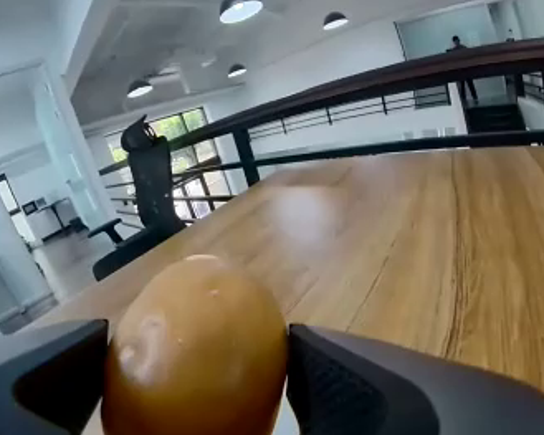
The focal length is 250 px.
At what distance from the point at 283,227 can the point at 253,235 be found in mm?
57

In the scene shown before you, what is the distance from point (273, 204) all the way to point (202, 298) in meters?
0.514

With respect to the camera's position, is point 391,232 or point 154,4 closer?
point 391,232

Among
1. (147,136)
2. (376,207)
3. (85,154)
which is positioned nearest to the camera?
(376,207)

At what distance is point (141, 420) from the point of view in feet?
0.184

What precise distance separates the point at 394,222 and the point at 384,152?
0.459 meters

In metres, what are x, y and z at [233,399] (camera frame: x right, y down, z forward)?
(-0.008, 0.053, 0.064)

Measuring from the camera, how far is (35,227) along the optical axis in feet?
10.931

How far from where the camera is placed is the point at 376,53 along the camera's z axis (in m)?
4.788

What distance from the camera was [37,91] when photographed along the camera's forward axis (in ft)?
5.969

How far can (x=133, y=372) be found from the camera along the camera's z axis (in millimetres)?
60

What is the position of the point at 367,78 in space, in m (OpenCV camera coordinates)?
(0.298, -0.394, 0.685)

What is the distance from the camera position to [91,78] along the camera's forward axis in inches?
149.27

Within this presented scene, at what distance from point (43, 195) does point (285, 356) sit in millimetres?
5308

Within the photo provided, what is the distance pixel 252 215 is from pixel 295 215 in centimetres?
10.3

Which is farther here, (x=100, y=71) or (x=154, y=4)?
(x=100, y=71)

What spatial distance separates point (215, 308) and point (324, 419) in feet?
0.166

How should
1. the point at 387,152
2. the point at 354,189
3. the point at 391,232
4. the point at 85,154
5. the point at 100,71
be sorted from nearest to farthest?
1. the point at 391,232
2. the point at 354,189
3. the point at 387,152
4. the point at 85,154
5. the point at 100,71

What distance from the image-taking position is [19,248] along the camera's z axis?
5.262ft

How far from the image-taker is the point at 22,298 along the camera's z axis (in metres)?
1.612

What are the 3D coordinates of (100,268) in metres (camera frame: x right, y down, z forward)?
(-0.921, 0.301, 1.135)

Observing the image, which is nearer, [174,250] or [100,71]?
[174,250]

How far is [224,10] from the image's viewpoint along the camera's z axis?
2.199 meters
